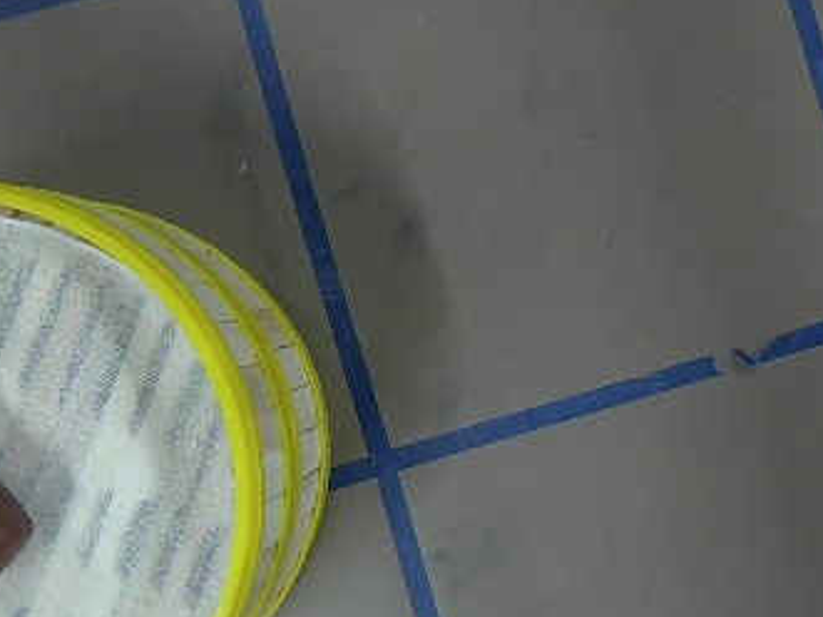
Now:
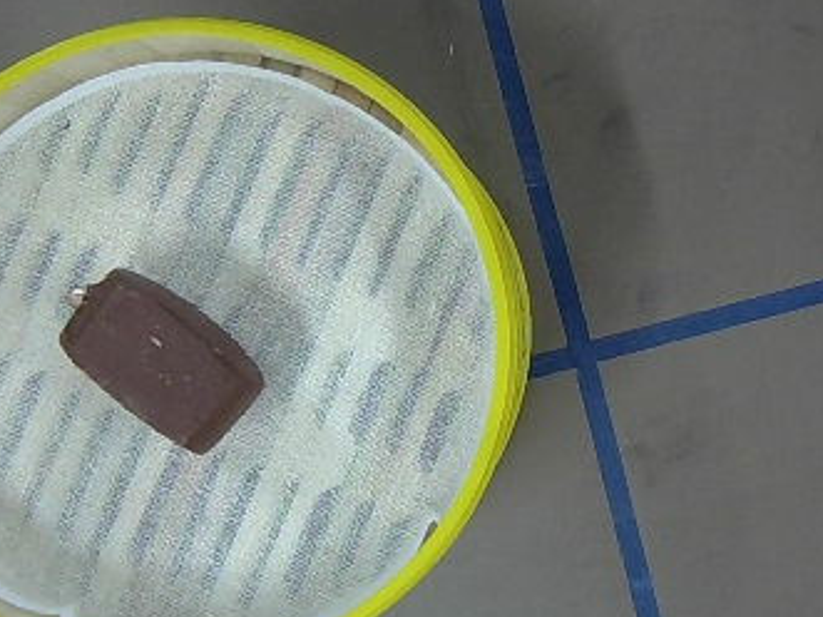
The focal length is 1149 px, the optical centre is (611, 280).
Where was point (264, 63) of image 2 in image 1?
[16, 214]
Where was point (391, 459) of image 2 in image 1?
[155, 596]
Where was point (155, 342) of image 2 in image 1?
out of view
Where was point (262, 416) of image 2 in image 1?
[27, 559]
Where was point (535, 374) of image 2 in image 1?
[336, 486]
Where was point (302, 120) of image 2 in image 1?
[56, 267]
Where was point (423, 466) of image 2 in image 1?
[188, 601]
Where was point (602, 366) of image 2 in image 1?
[404, 475]
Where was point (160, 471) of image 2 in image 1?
out of view
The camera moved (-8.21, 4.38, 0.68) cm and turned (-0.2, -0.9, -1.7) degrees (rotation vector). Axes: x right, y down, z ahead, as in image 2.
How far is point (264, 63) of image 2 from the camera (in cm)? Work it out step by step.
Same point in image 1: (16, 214)
Lens distortion: small
Corrected for the turn = (16, 214) rotated by (0.2, 0.9, 1.7) degrees = (41, 193)
Shift in x = 41 − 264 = -223 px
Pixels from centre = 41 − 611 = -570 px
Depth = (focal length × move right − pixels from centre × move ahead) ÷ shift = (1149 × (-8.21) − (-570) × 0.68) ÷ (-223) = (-9433.29 − (-387.6)) ÷ (-223) = -9045.69 ÷ (-223) = 40.6 cm
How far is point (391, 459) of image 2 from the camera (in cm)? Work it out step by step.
Same point in image 1: (155, 596)
Lens distortion: small
Corrected for the turn = (155, 596) rotated by (0.2, 0.9, 1.7) degrees = (167, 576)
Shift in x = 167 − 391 = -224 px
Pixels from centre = 167 − 611 = -444 px
Depth = (focal length × move right − pixels from centre × move ahead) ÷ shift = (1149 × (-8.21) − (-444) × 0.68) ÷ (-224) = (-9433.29 − (-301.92)) ÷ (-224) = -9131.37 ÷ (-224) = 40.8 cm
